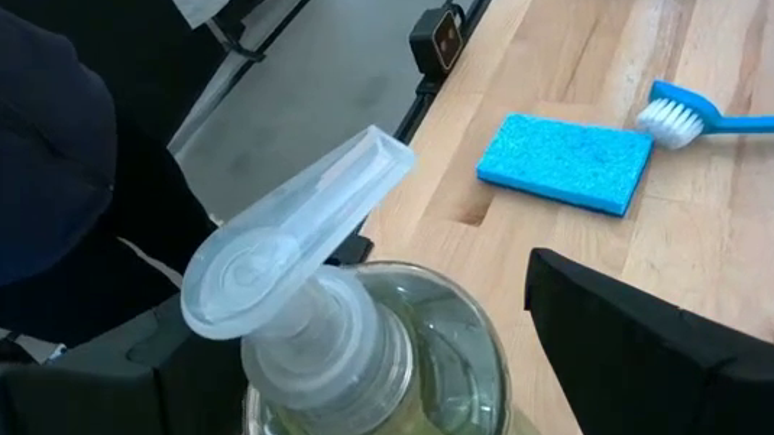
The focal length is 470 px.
With y measured upward from the image's bottom edge, which of the blue sponge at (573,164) or the bottle at (375,360) comes first when sorting by y descending? the blue sponge
Assuming grippers parked at each side edge of the image and the closer one picks things up, will the right gripper pick up the blue sponge? yes
Does the blue sponge fall short of being as close to the camera as the bottle at (375,360)? yes
If I want a cropped picture showing the blue sponge without the bottle at (375,360), should I cut from the left or right side? left
